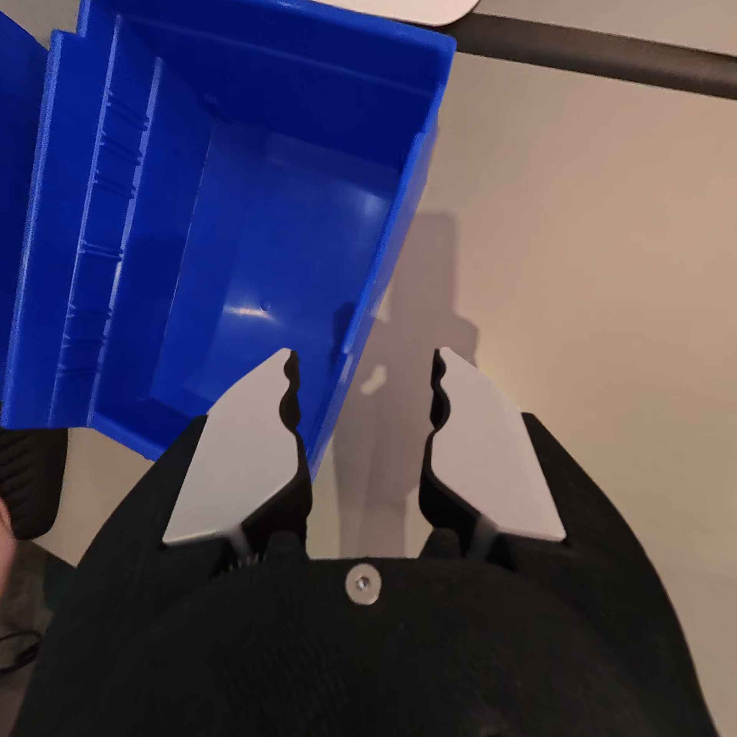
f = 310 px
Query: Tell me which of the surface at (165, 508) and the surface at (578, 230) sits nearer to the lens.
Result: Depth-wise, of the surface at (165, 508) and the surface at (578, 230), the nearer is the surface at (165, 508).
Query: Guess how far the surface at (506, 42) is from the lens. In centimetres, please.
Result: From the lens, the surface at (506, 42) is about 20.7 cm away.
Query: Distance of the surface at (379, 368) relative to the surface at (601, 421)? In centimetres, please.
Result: A straight line from the surface at (601, 421) to the surface at (379, 368) would be 16.7 cm long.
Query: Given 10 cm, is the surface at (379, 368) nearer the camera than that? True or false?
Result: False
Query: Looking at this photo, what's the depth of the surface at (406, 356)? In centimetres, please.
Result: The surface at (406, 356) has a depth from the camera of 24.8 cm.
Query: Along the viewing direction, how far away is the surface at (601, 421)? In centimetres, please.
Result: The image puts the surface at (601, 421) at a depth of 22.3 cm.
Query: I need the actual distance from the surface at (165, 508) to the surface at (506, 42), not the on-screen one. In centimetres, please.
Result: The actual distance between the surface at (165, 508) and the surface at (506, 42) is close to 31.6 cm.
